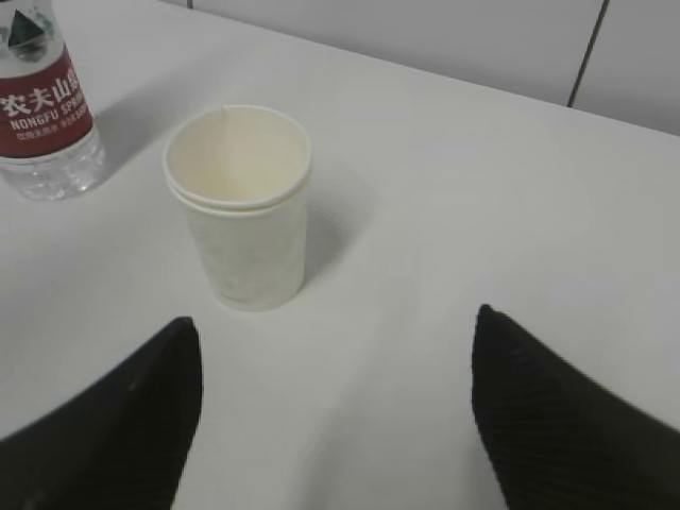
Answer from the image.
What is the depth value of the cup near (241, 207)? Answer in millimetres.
210 mm

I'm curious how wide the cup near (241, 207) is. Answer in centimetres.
5.5 cm

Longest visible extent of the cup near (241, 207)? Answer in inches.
4.0 in

